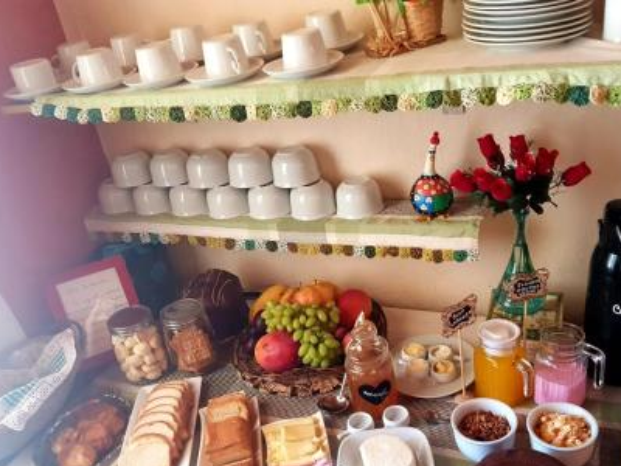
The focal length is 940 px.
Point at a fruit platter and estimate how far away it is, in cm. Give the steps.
Location: (301, 337)
Edges: (241, 373), (368, 295)
Size in pixels = sqrt((368 - 241)^2 + (373 - 295)^2) = 149 px
Real size: about 31.4 cm
Distance from the camera = focal length * real size / size in pixels = 940 * 31.4 / 149 = 198.1 cm
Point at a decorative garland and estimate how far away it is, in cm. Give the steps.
Location: (300, 246)
Edges: (101, 233), (477, 258)
Size in pixels = sqrt((477 - 101)^2 + (258 - 233)^2) = 377 px
Real size: about 76.9 cm
Distance from the camera = focal length * real size / size in pixels = 940 * 76.9 / 377 = 191.7 cm
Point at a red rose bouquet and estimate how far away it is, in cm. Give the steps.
Location: (516, 176)
Edges: (451, 177), (589, 173)
Size in pixels = sqrt((589 - 451)^2 + (177 - 173)^2) = 138 px
Real size: about 26.4 cm
Distance from the camera = focal length * real size / size in pixels = 940 * 26.4 / 138 = 179.8 cm
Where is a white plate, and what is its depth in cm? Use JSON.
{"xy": [183, 457], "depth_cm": 180.8}
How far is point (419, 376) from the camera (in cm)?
193.0
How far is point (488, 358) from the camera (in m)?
1.809
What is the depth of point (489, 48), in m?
1.650
